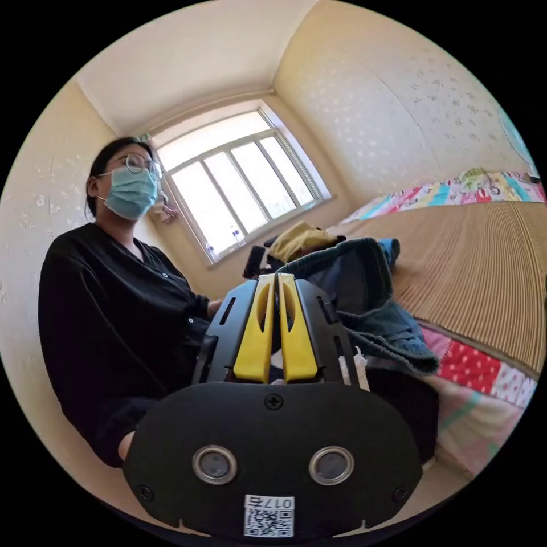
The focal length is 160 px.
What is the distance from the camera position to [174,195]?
159.0 centimetres

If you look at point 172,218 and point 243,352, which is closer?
point 243,352

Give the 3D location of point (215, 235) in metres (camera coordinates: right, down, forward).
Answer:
(-0.710, -0.539, 1.808)

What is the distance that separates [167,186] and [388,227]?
2305 mm

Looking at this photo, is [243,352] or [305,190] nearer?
[243,352]

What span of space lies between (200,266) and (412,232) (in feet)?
6.078

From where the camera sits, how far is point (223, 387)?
4.8 cm

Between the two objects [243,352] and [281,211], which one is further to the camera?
[281,211]

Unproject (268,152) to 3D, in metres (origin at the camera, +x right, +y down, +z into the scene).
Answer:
(-0.076, -1.812, 1.867)

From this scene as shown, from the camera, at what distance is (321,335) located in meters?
0.073

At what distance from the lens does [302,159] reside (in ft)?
6.182

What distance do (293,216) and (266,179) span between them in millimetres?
659

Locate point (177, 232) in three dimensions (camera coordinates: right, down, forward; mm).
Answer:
(-1113, -548, 1602)

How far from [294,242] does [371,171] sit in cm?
160.7

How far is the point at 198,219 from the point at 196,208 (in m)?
0.143

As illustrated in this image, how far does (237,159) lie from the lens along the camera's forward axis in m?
1.781

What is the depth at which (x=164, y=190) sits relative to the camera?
153.4 centimetres

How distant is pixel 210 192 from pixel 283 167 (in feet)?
3.529

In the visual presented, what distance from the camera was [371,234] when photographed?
2.485 feet

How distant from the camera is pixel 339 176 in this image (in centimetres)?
186.1

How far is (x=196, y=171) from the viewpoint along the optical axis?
166.0 centimetres
